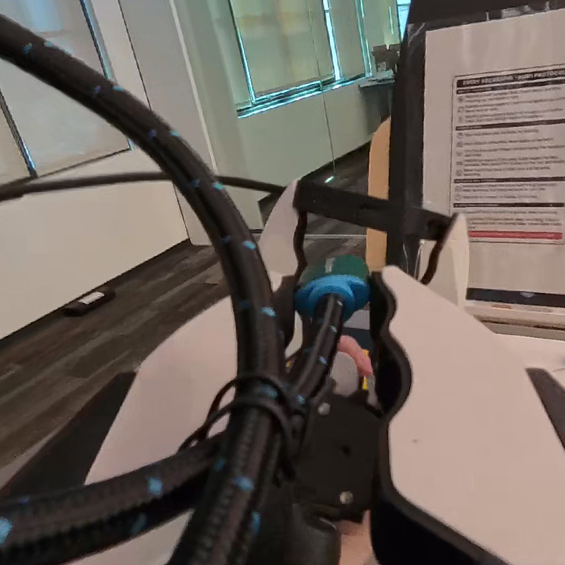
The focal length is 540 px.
Q1. Now determine: the surface at (69,348) or the surface at (351,435), which is farther from the camera? Return JSON.
A1. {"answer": "surface at (69,348)"}

Q2. Which is the more distant of the surface at (377,422) and the surface at (118,447)? Return JSON.
A2. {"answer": "surface at (377,422)"}

Q3. What's nearer the camera in this picture, the surface at (48,505) or the surface at (228,344)? Return JSON.
A3. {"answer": "surface at (48,505)"}

